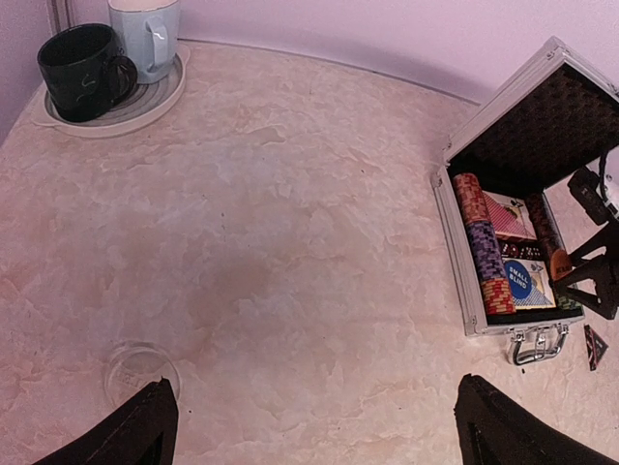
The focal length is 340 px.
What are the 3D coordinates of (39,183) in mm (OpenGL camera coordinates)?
(-285, 52, -277)

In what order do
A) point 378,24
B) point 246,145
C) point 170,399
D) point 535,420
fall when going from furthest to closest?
1. point 378,24
2. point 246,145
3. point 170,399
4. point 535,420

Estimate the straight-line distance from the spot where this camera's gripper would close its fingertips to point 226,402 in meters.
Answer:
0.178

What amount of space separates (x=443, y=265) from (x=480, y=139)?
0.157 metres

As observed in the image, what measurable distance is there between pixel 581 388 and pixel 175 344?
49.5 centimetres

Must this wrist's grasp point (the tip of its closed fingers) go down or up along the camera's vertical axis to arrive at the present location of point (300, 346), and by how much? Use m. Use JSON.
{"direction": "down", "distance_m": 0.044}

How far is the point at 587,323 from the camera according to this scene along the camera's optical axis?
384 mm

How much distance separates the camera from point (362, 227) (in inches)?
13.96

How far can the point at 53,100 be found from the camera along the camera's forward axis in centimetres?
28.4

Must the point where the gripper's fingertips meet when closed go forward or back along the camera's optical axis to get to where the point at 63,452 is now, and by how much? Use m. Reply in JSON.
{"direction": "back", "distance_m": 0.045}

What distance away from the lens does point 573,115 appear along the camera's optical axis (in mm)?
291

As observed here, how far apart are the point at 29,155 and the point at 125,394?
283mm

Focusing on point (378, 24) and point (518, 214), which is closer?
point (518, 214)

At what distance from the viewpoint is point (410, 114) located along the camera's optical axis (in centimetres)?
48.6

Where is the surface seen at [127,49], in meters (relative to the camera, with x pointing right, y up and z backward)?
(-0.200, 0.200, -0.299)

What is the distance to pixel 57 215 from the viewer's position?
269 millimetres

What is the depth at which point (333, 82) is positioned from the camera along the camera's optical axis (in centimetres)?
47.3

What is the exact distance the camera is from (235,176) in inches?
13.54

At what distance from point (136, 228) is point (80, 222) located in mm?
59

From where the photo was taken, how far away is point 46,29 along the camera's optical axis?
0.358 m

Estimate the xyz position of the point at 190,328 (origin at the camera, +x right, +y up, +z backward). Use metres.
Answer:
(-0.098, -0.078, -0.259)

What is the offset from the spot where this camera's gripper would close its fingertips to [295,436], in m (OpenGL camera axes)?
(-0.013, -0.110, -0.144)

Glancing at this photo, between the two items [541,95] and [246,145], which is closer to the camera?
[541,95]

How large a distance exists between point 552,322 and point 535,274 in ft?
0.213

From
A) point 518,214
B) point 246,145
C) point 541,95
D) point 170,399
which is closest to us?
point 170,399

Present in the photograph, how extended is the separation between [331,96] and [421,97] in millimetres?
175

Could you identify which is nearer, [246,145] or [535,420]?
[535,420]
